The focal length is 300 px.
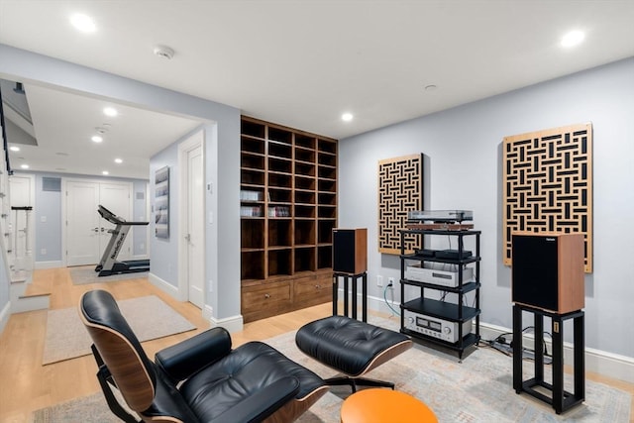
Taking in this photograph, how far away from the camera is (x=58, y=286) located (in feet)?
17.9

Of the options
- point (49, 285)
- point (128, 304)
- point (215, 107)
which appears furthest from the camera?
point (49, 285)

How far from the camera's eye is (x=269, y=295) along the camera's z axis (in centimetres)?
373

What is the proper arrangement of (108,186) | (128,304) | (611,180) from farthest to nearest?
(108,186), (128,304), (611,180)

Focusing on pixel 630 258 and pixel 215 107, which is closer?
pixel 630 258

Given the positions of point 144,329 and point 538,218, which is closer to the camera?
point 538,218

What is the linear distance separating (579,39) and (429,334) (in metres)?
2.51

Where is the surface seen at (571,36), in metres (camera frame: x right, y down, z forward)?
(1.66, -1.15, 1.98)

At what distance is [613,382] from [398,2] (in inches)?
119

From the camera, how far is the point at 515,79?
260 centimetres

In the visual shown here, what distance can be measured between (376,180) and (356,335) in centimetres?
231

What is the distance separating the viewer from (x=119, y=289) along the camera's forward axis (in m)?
5.16

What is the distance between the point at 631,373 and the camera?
7.27 ft

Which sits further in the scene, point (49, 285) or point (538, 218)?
point (49, 285)

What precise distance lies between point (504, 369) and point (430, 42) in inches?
99.9

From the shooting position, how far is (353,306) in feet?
9.59

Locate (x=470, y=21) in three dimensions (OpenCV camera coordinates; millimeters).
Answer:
(931, -1157, 1844)

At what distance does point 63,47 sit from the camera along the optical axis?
2127mm

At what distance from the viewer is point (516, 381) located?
82.5 inches

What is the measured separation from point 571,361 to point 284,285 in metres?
2.88

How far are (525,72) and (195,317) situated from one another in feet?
13.8

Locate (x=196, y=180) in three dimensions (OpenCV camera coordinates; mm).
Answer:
(-1652, -422, 4160)

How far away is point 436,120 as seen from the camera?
3428 mm
